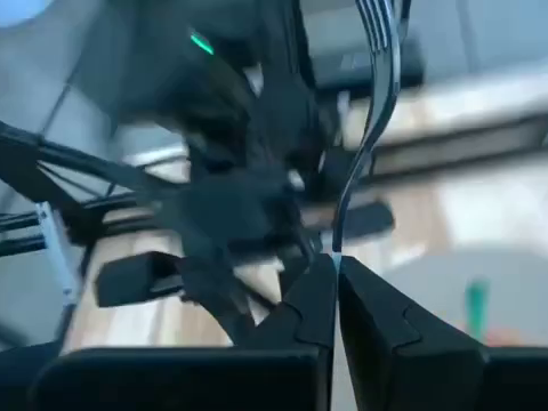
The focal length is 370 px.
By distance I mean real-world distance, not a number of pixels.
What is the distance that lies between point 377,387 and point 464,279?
1.259ft

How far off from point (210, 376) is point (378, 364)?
1.58 inches

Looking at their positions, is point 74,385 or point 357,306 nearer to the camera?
point 74,385

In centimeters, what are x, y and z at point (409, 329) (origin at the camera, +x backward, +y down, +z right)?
(-6.2, 2.1, 2.3)

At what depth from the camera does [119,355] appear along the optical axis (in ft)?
0.12

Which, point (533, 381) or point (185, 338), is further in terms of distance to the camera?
point (185, 338)

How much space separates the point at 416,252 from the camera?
428mm

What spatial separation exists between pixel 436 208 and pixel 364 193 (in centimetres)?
9.8

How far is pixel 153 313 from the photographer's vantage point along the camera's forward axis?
1.595 ft

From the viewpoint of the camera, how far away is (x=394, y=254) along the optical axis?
0.43 meters

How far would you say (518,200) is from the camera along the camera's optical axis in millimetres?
433

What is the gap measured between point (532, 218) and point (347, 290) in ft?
1.45

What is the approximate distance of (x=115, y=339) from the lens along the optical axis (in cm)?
47.3

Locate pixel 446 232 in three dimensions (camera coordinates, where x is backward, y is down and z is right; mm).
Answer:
(-433, 33, 211)

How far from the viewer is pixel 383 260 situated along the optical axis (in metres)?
0.43

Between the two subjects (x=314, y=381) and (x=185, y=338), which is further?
(x=185, y=338)

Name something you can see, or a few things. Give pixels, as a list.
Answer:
- silver fork (375, 69)

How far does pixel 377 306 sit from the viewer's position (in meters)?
0.07
